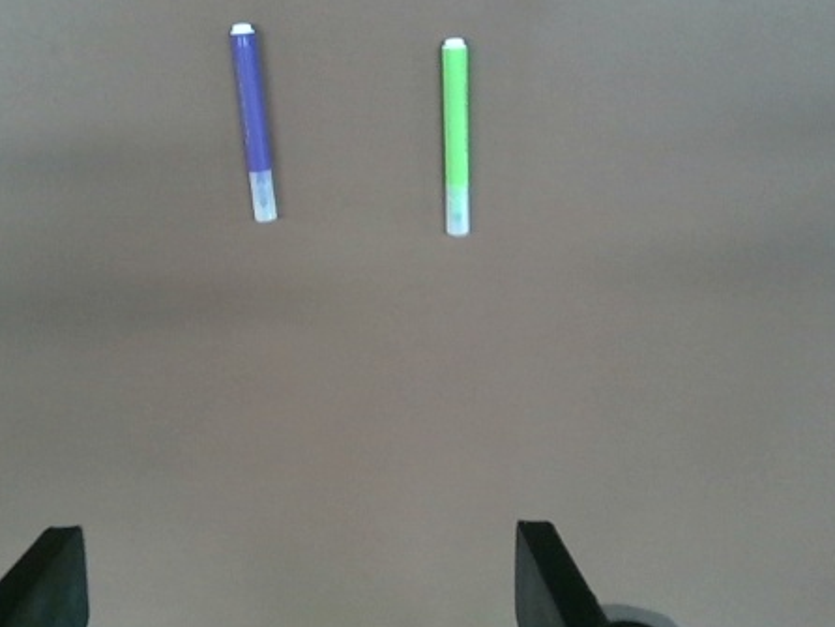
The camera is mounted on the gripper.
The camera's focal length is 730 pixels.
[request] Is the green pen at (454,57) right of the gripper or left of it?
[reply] Right.
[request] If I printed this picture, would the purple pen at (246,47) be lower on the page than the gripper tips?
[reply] No.
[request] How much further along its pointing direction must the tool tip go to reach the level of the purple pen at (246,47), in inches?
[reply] Roughly 13.0 in.
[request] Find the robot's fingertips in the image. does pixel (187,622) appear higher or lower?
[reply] Lower.
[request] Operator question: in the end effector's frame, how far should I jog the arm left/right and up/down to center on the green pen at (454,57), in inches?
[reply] 3.0 in to the right, 6.6 in up.
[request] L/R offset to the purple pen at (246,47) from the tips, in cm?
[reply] 5.9 cm to the left.
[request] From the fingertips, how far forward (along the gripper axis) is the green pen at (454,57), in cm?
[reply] Roughly 32.4 cm.
